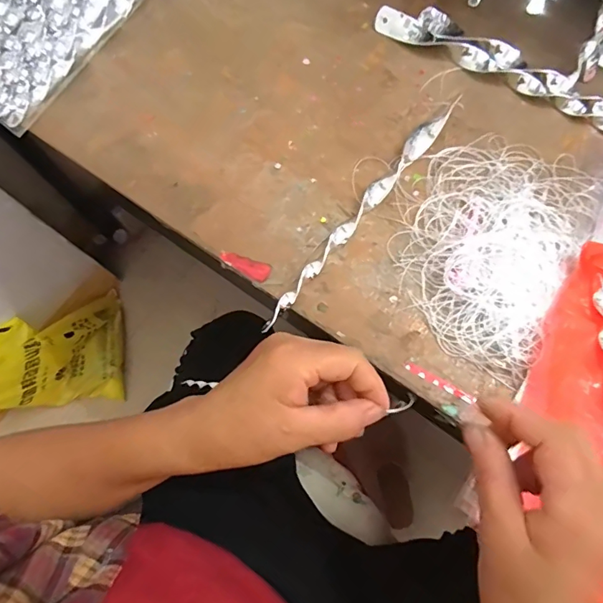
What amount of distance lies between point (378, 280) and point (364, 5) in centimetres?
32.9

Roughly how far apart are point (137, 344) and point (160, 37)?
79.4 cm

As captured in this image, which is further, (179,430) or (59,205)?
(59,205)

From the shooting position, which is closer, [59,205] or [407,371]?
[407,371]

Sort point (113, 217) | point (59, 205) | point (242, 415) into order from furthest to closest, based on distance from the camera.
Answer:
point (113, 217) > point (59, 205) > point (242, 415)

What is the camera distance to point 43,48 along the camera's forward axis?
1.561 ft

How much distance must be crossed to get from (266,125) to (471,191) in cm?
21.1

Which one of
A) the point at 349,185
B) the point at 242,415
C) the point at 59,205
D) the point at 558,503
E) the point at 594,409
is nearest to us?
the point at 558,503

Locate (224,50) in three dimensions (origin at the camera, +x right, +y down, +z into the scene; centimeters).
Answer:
(-8.4, -27.3, 49.1)

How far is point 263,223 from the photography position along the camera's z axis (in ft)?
1.38

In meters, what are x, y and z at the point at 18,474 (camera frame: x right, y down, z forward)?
(-0.183, 0.112, 0.292)

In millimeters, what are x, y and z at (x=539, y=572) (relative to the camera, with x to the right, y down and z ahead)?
(110, 125, 209)

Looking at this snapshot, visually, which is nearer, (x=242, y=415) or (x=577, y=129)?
(x=242, y=415)

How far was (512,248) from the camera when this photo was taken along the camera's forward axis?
0.39 m

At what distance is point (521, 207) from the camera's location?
1.331ft

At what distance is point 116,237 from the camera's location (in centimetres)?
122.9

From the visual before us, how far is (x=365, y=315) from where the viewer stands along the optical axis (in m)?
0.39

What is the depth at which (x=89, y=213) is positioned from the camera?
1.14 m

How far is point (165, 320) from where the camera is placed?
3.739ft

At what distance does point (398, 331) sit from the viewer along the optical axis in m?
0.38

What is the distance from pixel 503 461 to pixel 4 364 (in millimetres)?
938

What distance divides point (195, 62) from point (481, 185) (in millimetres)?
324

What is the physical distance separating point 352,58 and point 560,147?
0.23 m
